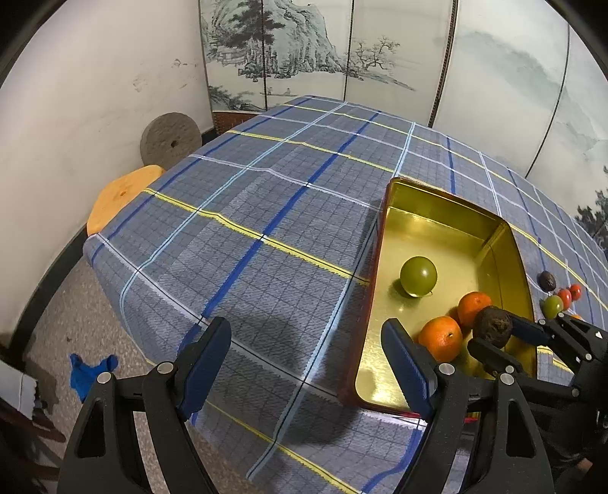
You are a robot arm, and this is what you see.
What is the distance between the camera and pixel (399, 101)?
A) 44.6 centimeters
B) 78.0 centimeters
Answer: B) 78.0 centimeters
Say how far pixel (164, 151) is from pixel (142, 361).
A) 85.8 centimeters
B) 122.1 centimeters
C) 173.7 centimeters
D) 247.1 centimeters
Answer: B) 122.1 centimeters
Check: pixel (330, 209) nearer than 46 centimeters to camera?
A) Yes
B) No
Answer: A) Yes
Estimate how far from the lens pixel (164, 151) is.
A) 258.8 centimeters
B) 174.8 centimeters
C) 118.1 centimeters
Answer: C) 118.1 centimeters
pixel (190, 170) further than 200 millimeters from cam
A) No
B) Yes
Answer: B) Yes
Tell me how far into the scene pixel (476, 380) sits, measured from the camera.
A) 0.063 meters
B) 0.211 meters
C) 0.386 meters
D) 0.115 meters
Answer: A) 0.063 meters
